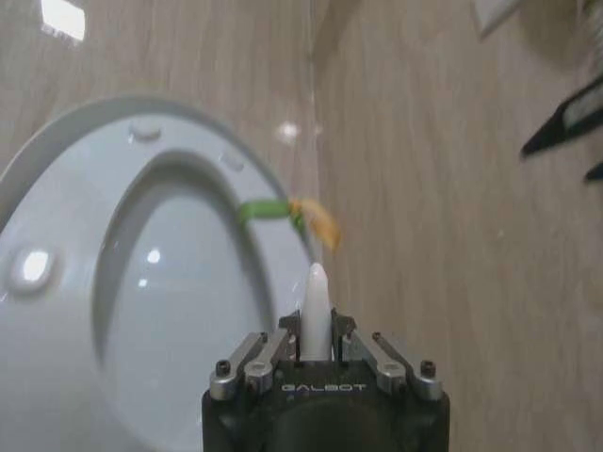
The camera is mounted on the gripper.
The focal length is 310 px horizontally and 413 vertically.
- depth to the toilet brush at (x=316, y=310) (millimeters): 192
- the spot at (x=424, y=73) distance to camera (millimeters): 737
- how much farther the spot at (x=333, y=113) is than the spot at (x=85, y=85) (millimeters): 341
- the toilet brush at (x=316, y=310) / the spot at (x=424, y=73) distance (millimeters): 694
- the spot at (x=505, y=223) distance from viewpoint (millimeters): 542
